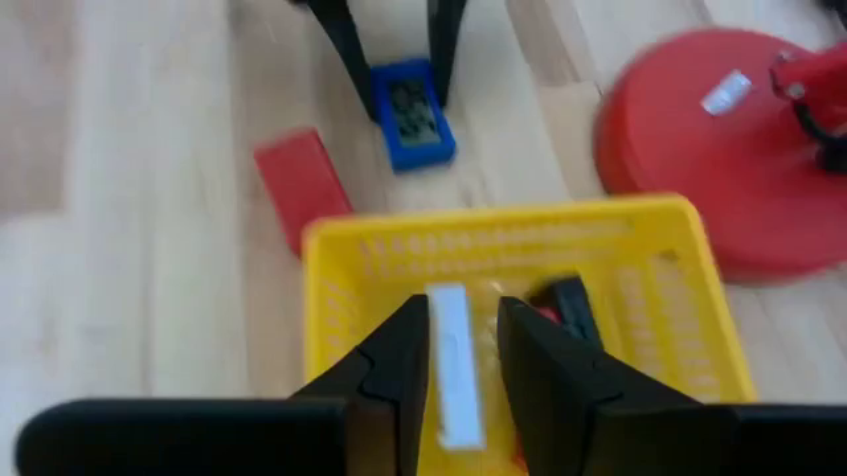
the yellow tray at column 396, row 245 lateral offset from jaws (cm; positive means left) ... 2
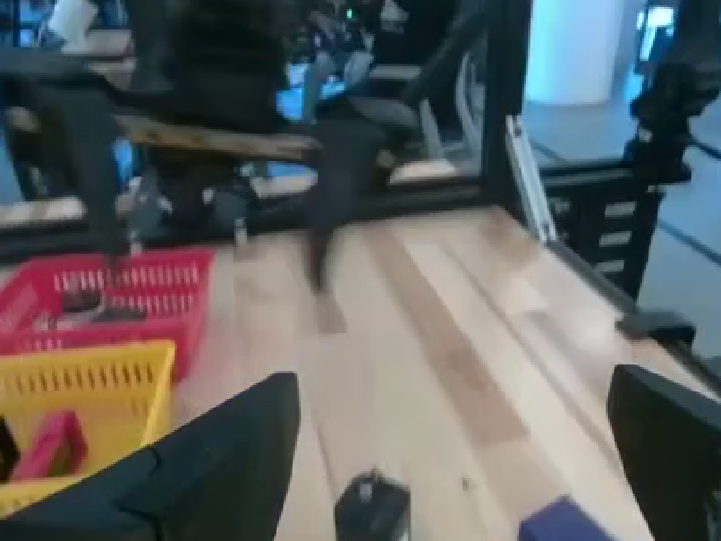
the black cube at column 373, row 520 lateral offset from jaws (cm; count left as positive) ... 3
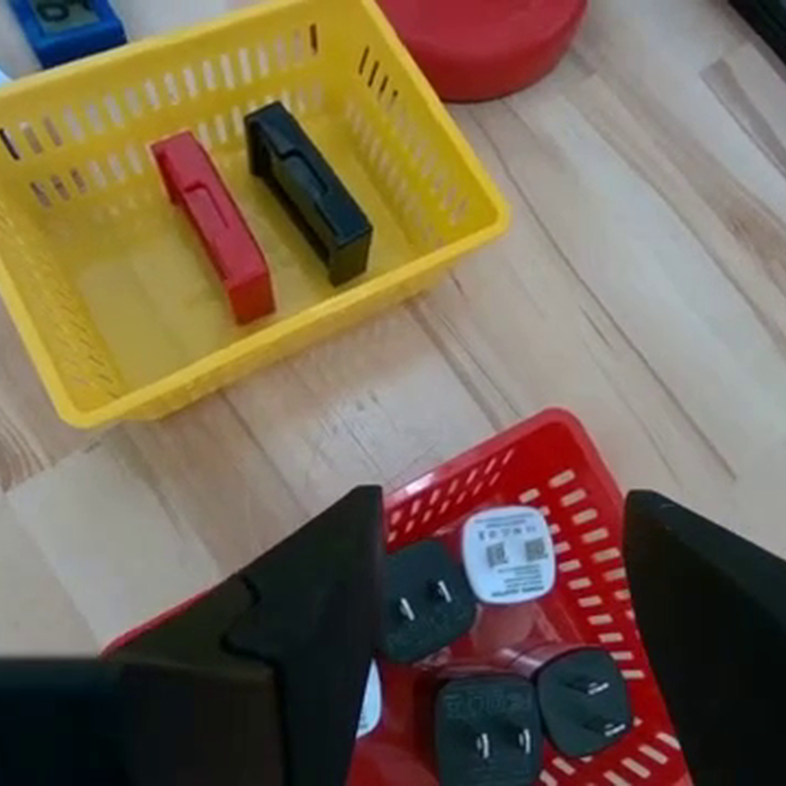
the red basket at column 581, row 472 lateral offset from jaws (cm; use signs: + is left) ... -3
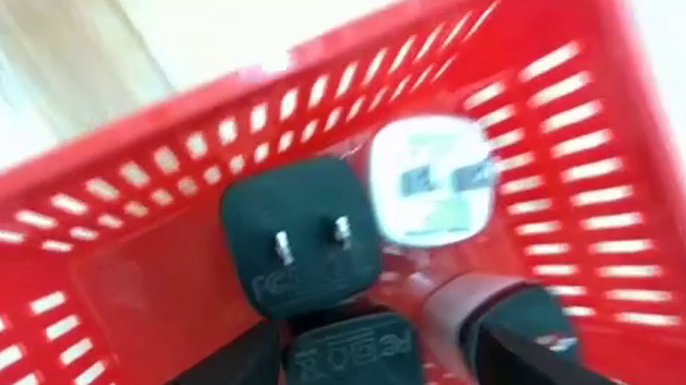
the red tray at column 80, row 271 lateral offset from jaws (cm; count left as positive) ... 8
